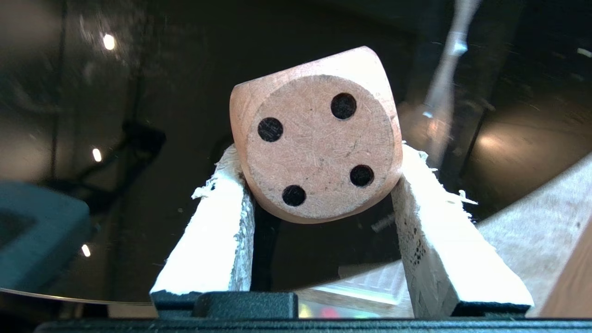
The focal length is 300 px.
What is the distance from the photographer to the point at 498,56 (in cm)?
21.0

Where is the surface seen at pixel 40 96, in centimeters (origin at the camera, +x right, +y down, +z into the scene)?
(-18.3, -5.2, 21.1)

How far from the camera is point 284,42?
209mm

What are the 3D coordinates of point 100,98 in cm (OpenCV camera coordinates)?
(-14.1, -5.1, 21.3)

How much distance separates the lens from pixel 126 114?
215 mm

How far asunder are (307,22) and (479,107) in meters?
0.139

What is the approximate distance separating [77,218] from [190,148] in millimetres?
105

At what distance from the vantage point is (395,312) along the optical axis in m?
0.756

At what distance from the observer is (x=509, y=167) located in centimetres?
22.3

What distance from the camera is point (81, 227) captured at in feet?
0.750

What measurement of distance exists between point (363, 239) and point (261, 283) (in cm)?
8.9

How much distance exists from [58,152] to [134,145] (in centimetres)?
5.7

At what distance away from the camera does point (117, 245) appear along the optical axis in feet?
0.758

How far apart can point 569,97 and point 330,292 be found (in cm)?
64.3

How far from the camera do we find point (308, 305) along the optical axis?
0.743 m

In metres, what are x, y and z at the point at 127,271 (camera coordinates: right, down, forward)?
(-0.134, 0.081, 0.234)

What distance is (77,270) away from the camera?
0.234m

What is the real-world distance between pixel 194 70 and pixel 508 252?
826 mm
